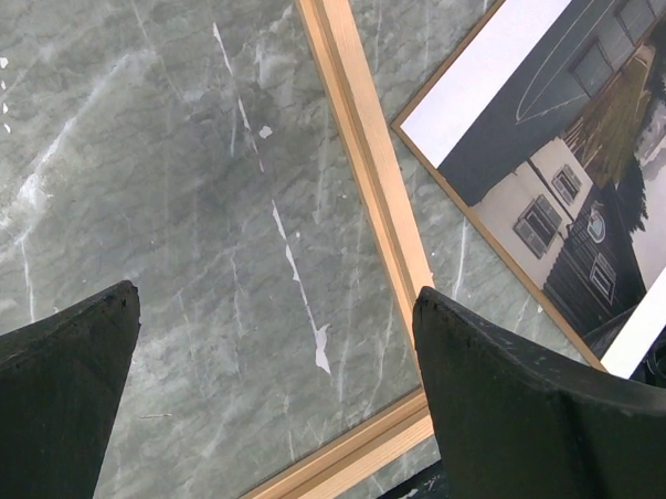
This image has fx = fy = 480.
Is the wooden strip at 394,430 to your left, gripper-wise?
No
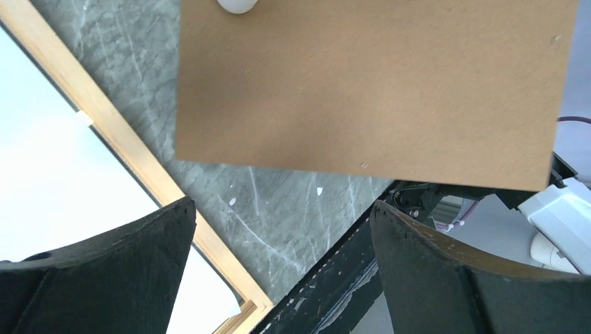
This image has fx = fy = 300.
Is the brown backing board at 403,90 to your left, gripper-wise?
No
